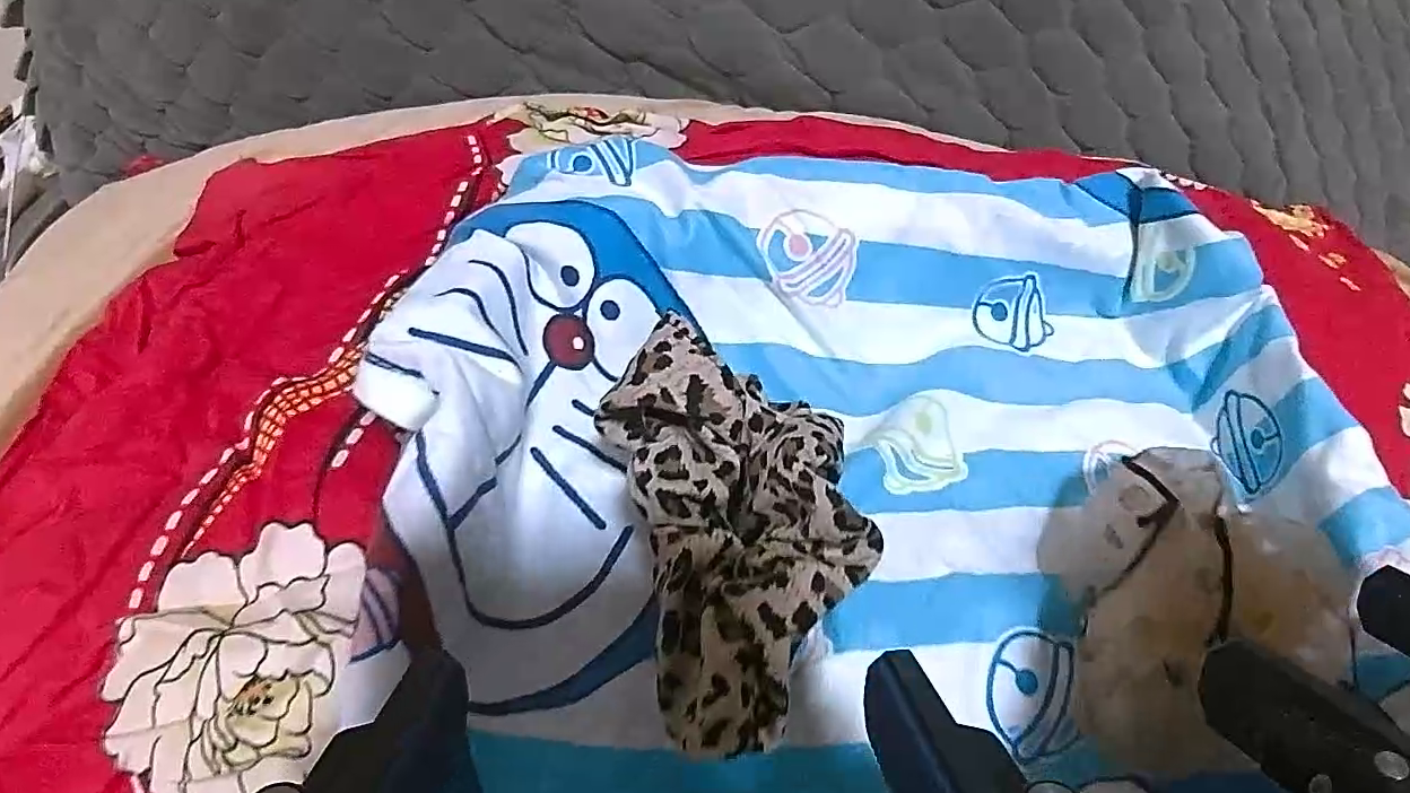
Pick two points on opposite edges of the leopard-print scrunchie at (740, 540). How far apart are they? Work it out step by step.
True size ≈ 4.6 cm
Edges: (650, 546), (849, 501)
Size in pixels = √((849 - 650)² + (546 - 501)²) = 204 px
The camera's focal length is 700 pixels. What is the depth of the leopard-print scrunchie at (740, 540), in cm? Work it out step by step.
Depth = focal length · true size / size in pixels = 700 · 4.6 / 204 = 15.8 cm
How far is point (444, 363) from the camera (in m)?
0.174
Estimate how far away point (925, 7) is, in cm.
35.8
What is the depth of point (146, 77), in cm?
35.6
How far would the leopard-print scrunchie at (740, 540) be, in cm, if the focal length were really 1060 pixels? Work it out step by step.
Depth = focal length · true size / size in pixels = 1060 · 4.6 / 204 = 23.9 cm
